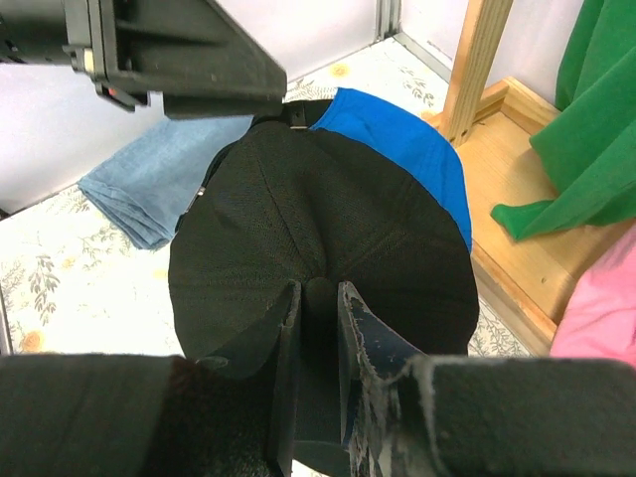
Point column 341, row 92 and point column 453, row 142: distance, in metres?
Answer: About 0.302 metres.
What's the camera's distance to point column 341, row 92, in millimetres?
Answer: About 281 millimetres.
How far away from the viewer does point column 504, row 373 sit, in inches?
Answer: About 1.3 inches.
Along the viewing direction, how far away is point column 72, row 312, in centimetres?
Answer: About 47.8 centimetres.
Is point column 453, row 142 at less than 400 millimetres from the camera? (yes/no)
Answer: No.
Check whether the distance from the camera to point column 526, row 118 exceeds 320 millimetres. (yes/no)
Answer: Yes.
